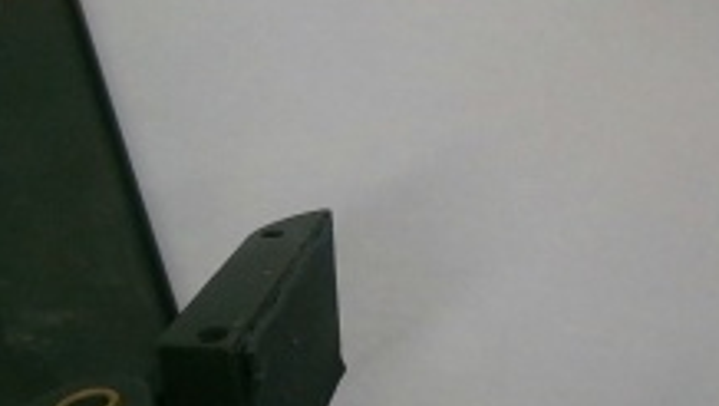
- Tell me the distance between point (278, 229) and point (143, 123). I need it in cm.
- Approximately 7.2 cm
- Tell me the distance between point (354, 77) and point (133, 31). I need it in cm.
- Approximately 5.1 cm
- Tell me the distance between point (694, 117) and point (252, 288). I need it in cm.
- Approximately 18.0 cm
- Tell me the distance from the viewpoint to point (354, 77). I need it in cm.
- Approximately 18.5 cm
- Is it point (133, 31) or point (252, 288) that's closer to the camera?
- Point (252, 288)
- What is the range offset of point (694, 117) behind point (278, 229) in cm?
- Approximately 11.1 cm
